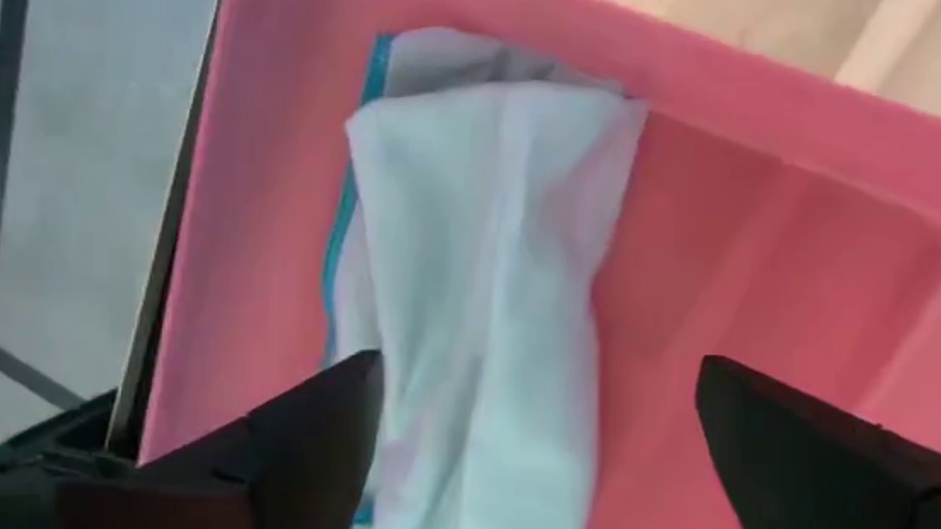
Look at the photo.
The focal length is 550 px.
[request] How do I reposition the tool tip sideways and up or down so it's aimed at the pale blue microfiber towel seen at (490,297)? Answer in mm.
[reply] left: 11, up: 1
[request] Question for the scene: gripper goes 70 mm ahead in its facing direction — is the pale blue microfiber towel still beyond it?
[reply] no
